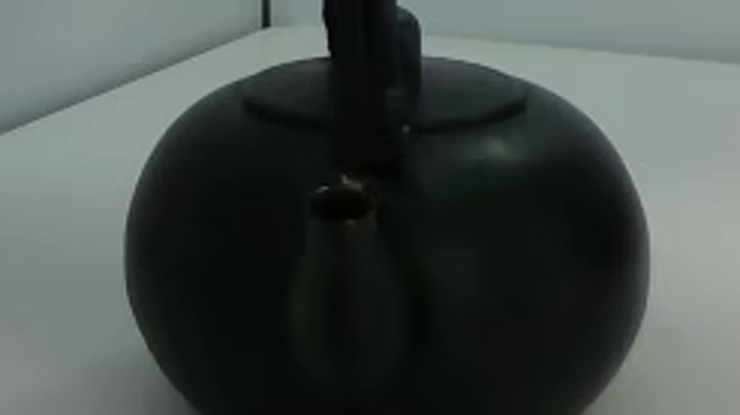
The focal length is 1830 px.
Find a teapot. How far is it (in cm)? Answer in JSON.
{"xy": [389, 269], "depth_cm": 42.1}
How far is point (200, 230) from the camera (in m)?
0.452
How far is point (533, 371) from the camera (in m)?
0.432
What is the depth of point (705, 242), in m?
0.619
